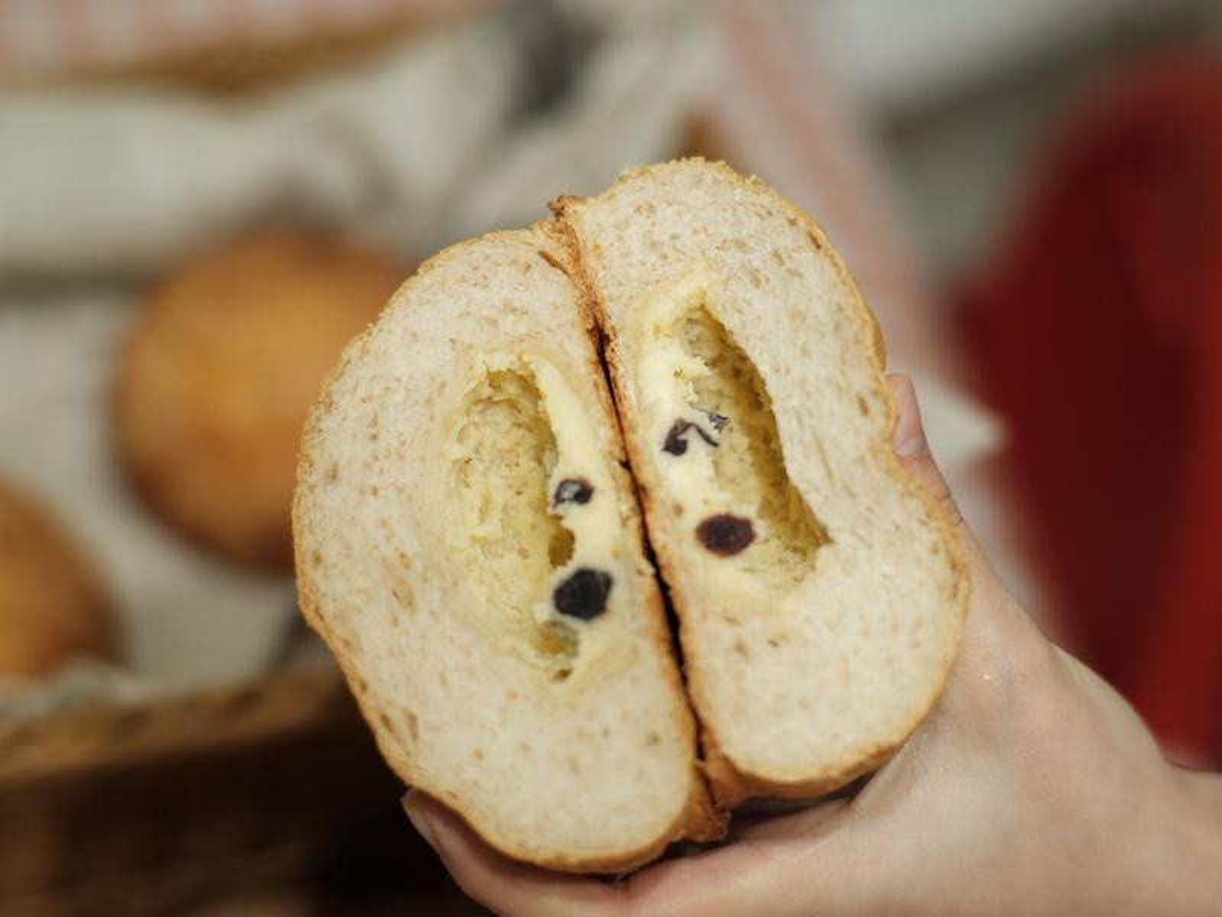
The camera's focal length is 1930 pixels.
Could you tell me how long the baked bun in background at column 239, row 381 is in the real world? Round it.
about 8cm
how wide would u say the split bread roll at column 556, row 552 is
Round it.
about 10cm
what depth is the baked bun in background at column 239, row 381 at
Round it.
about 49cm
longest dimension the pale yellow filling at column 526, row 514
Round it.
about 5cm
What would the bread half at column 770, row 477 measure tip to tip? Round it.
about 10cm
